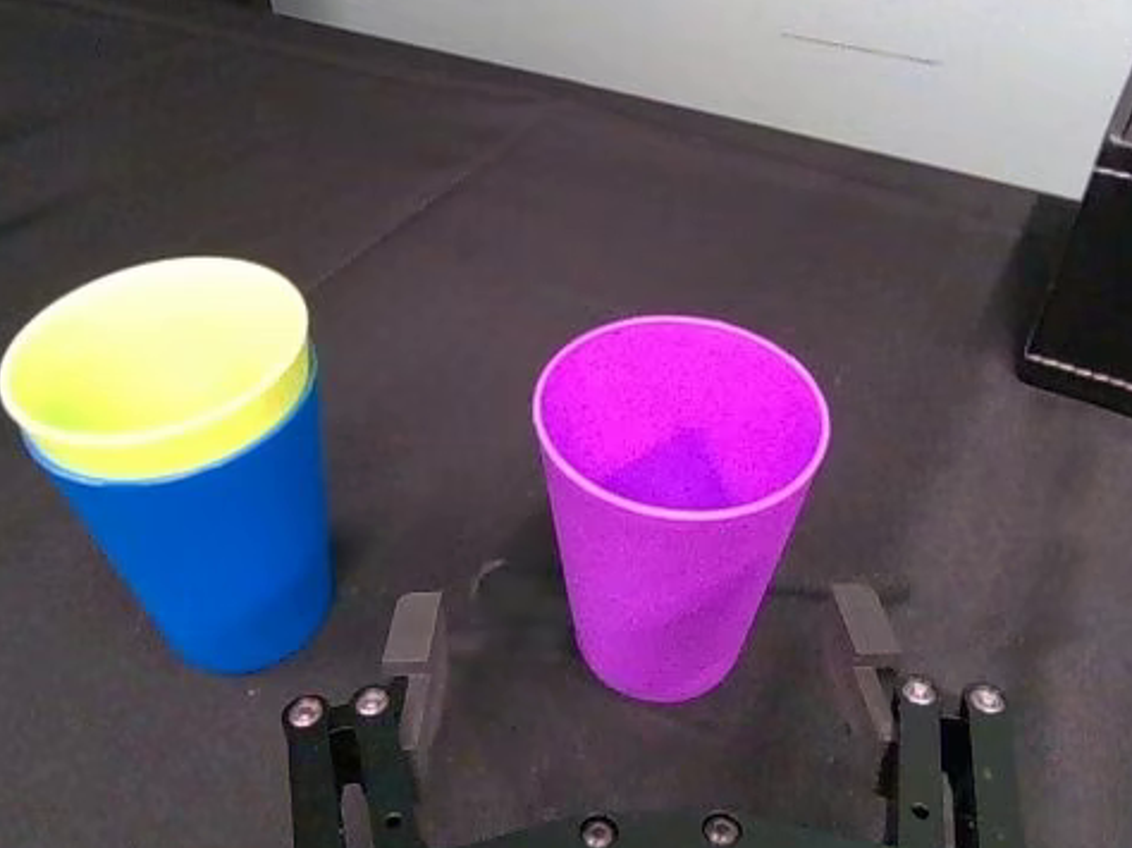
In reality, the yellow-green cup at <163, 359> is 5.8 centimeters wide.
The yellow-green cup at <163, 359> appears at a camera distance of 23.4 centimeters.
From the lens, the blue cup at <211, 533> is about 20.0 centimeters away.
